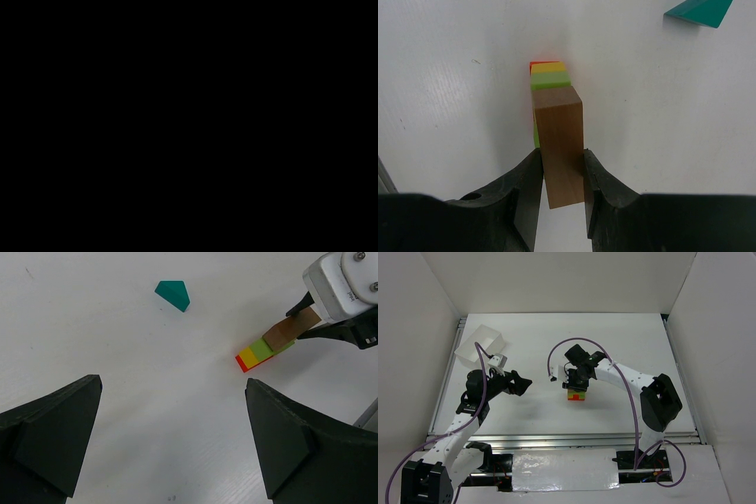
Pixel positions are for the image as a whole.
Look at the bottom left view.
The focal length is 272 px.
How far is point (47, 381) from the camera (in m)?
0.27
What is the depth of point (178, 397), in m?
0.32
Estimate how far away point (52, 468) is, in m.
0.10
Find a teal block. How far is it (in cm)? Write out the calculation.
Pixel: (172, 294)
Edge pixels: (160, 280), (189, 302)
Size in the image = sqrt((189 - 160)^2 + (302 - 280)^2) = 36 px
Real size ≈ 4.6 cm
Distance from the camera = focal length * real size / size in the image = 272 * 4.6 / 36 = 34.8 cm
